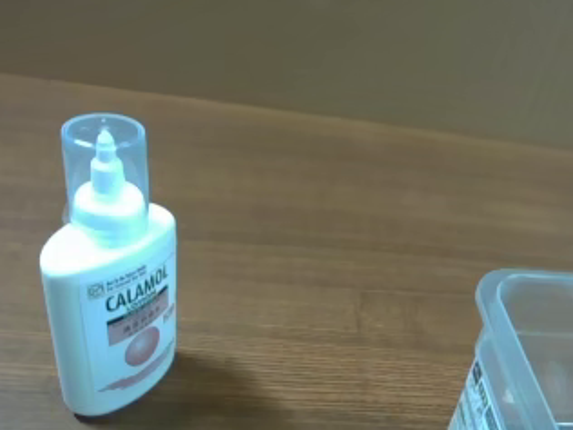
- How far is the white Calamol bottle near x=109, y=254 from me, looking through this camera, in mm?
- About 229 millimetres from the camera.
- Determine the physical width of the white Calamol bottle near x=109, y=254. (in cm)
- 5.7 centimetres wide.
